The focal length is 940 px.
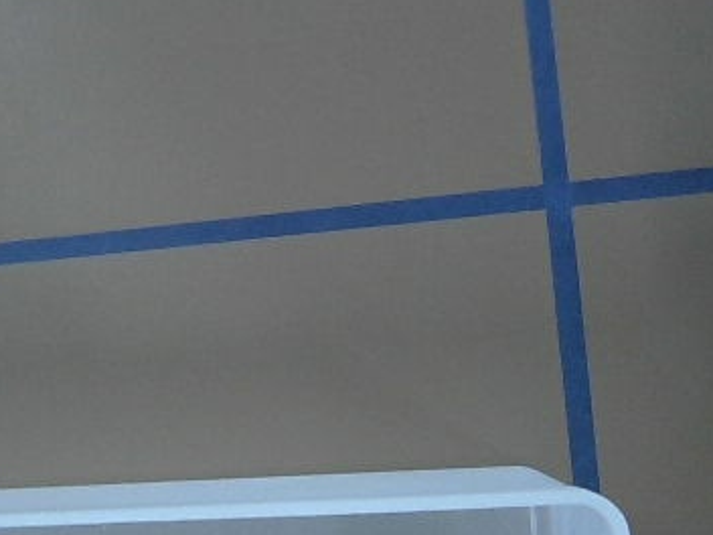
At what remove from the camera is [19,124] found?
40.2cm

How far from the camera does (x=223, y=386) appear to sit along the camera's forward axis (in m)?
0.391

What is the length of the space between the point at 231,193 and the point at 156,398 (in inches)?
3.64

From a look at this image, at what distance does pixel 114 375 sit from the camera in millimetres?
394

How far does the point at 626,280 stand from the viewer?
38.2 centimetres

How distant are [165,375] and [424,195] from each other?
132 millimetres

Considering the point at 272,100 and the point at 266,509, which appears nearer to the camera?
the point at 266,509

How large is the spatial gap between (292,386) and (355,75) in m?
0.130

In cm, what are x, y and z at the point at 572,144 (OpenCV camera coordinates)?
(8.4, -4.8, 38.6)

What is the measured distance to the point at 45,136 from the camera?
401 mm

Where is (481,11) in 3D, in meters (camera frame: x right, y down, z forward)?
(0.049, -0.103, 0.391)

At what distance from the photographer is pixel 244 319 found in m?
0.391

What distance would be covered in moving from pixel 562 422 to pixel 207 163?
179 mm

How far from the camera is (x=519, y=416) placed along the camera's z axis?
38.3 centimetres

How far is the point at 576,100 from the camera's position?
0.387m

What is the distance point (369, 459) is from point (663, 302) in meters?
0.130

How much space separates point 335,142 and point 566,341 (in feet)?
0.401

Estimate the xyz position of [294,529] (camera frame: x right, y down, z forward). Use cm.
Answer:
(-2.5, 10.8, 38.5)

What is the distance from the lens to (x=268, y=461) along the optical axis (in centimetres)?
38.8

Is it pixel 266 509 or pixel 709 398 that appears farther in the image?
pixel 709 398

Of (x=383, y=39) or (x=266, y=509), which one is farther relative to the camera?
(x=383, y=39)
